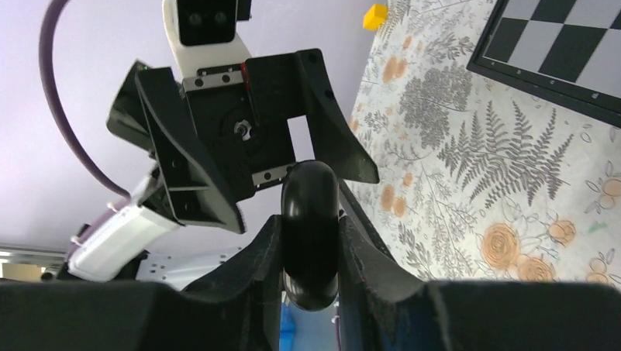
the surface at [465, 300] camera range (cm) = 3.2
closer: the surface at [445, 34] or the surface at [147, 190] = surface at [147, 190]
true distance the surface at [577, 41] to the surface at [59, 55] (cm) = 76.0
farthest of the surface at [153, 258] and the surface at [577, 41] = surface at [153, 258]
